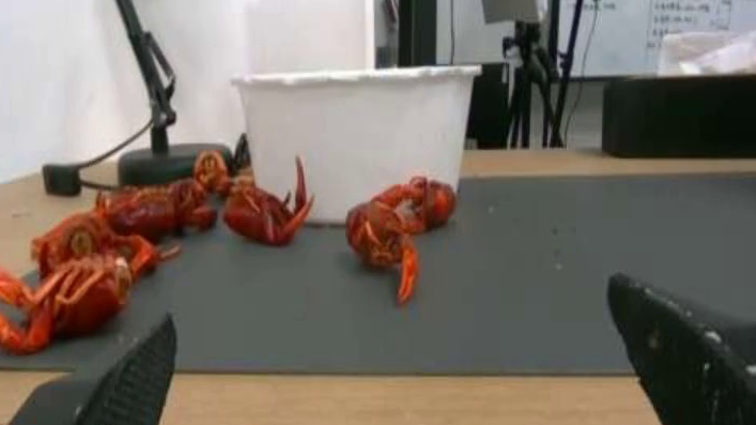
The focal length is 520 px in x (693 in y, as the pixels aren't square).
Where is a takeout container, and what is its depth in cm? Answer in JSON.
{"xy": [365, 131], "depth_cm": 39.0}
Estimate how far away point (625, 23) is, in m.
2.323
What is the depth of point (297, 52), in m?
0.751
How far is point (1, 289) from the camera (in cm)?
26.2
